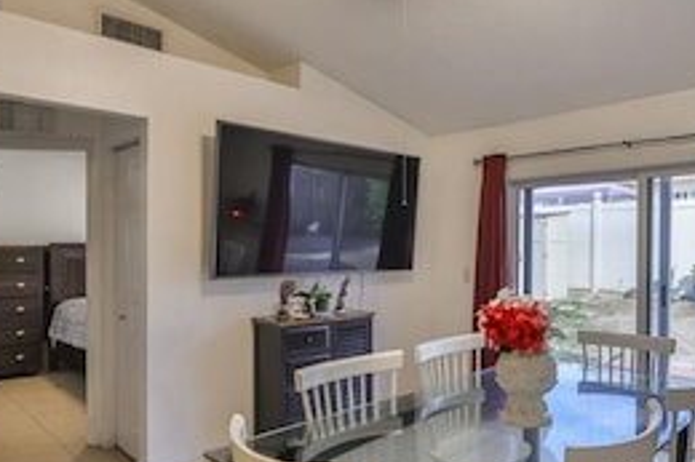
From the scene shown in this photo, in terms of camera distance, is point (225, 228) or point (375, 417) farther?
point (225, 228)

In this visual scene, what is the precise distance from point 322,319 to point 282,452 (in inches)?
74.0

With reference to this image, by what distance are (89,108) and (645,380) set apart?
3.09 m

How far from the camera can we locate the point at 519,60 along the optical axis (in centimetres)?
319

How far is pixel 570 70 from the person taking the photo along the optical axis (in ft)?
10.3

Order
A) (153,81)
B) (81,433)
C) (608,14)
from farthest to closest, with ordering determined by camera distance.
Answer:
(81,433)
(153,81)
(608,14)

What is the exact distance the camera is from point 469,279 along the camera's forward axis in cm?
435

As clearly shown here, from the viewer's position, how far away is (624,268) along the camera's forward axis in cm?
347

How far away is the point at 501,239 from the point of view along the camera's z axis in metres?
3.99

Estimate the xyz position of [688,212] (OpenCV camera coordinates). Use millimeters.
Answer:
(2200, -122, 3148)

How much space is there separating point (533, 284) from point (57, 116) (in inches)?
135

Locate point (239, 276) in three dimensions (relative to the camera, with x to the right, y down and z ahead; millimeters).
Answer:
(-556, 286, 3621)

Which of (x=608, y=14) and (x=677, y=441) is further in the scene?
(x=608, y=14)

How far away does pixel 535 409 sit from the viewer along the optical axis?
1961 millimetres

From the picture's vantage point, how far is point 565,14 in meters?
2.70

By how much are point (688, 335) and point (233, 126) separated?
306 centimetres

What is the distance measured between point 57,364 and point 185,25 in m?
4.01

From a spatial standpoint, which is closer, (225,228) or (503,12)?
(503,12)

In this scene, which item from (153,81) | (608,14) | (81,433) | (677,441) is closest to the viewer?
(677,441)

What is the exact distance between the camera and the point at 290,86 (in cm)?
395

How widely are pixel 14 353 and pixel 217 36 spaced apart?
389 centimetres

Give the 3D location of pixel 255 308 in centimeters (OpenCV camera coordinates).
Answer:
(-49, 51, 382)

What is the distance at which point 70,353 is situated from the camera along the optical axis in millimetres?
6157
